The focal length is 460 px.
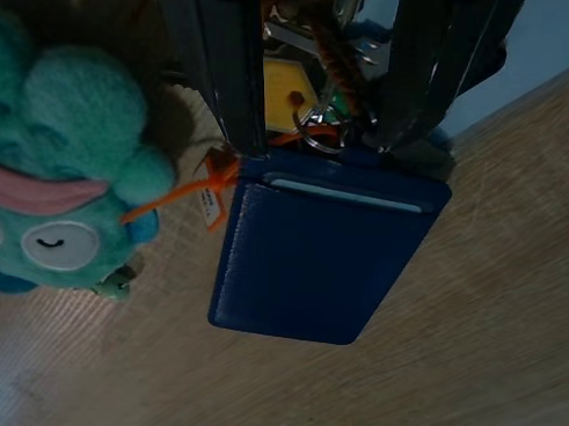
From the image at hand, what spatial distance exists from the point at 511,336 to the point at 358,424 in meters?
0.11

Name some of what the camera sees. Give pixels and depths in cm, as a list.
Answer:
- teal plush toy (41, 166): 12.6 cm
- keys (313, 96): 13.4 cm
- wallet (318, 255): 16.8 cm

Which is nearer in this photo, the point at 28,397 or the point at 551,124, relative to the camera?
the point at 551,124

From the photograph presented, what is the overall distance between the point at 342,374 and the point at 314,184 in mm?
125

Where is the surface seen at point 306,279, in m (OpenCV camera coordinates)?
(0.008, 0.026, 0.177)

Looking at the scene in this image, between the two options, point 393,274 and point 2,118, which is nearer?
point 2,118

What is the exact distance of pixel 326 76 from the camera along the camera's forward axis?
0.13 metres

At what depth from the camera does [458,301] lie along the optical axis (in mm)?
190

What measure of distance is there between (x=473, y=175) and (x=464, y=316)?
0.07m

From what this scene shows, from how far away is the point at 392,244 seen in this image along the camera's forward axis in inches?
6.48

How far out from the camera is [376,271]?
0.571ft

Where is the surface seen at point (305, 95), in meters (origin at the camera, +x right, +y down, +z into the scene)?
(0.006, -0.034, 0.134)

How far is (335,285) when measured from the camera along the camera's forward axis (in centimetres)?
17.9

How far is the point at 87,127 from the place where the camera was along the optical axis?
12.2 cm

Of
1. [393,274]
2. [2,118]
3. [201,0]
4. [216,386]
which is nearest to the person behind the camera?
[201,0]

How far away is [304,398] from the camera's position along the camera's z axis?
25.1 cm

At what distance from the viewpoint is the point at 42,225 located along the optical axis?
0.460 feet

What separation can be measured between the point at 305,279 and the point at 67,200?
3.50 inches
